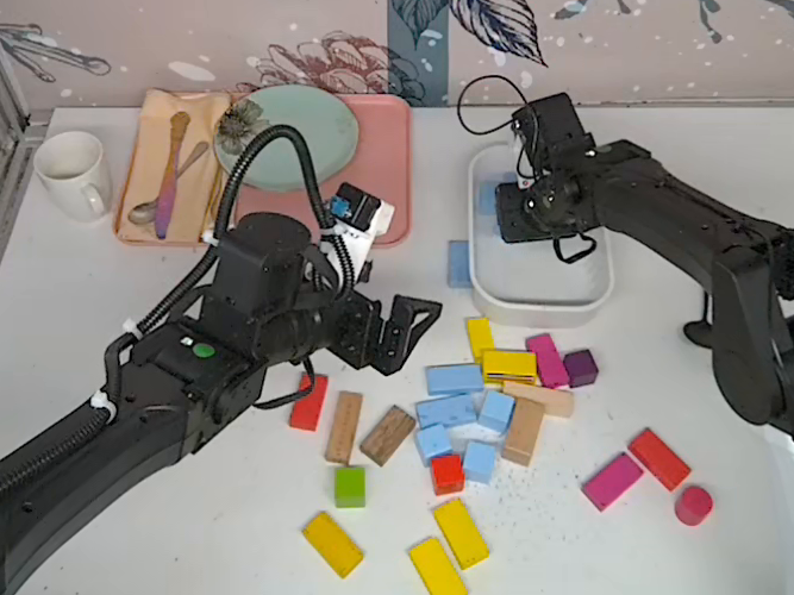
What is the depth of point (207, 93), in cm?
123.3
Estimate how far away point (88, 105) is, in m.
1.250
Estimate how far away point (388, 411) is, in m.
0.929
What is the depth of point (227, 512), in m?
0.871
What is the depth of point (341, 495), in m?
0.865
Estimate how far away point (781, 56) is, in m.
1.207
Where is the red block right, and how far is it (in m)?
(657, 458), 0.895 m
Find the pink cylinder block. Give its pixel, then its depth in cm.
(694, 503), 85.9 cm
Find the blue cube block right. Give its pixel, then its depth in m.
(498, 406), 0.914 m
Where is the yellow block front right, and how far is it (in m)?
(466, 539), 0.850 m
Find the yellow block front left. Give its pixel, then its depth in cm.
(320, 531), 85.7 cm
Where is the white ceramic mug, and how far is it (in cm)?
(69, 164), 107.0 cm
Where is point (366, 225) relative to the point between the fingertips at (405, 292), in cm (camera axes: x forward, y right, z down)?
-9.4, -3.5, -6.7
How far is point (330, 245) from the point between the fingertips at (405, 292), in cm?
14.3
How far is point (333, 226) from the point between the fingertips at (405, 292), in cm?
15.1
